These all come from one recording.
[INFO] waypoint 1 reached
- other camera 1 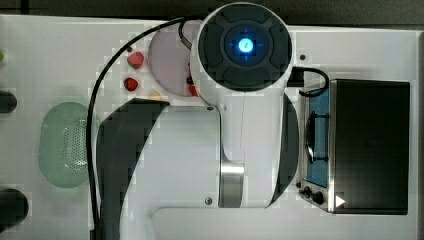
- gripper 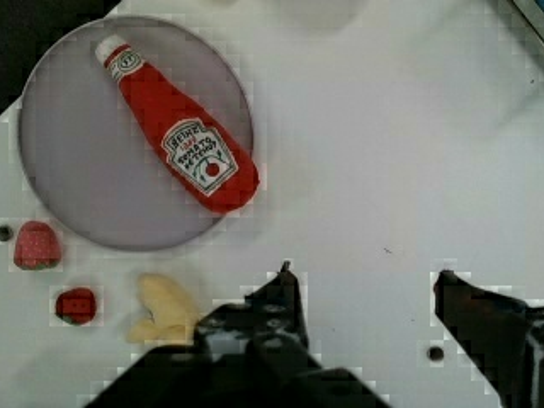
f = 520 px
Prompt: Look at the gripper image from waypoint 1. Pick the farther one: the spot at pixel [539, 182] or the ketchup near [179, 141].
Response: the spot at pixel [539, 182]

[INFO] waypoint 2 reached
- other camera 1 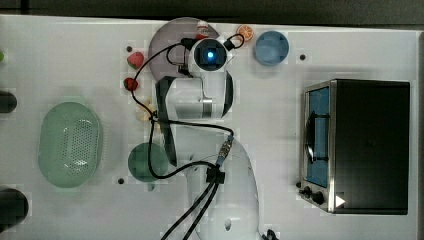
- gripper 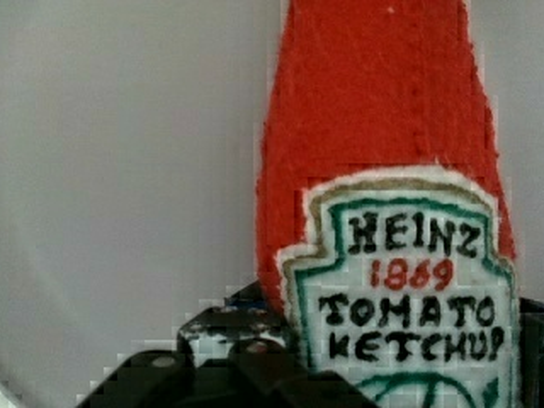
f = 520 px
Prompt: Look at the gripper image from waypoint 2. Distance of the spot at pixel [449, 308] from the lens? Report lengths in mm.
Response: roughly 131 mm

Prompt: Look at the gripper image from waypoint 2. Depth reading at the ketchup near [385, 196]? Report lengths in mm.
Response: roughly 134 mm

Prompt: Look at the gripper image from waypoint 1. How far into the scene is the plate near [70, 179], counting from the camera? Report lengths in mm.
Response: roughly 552 mm

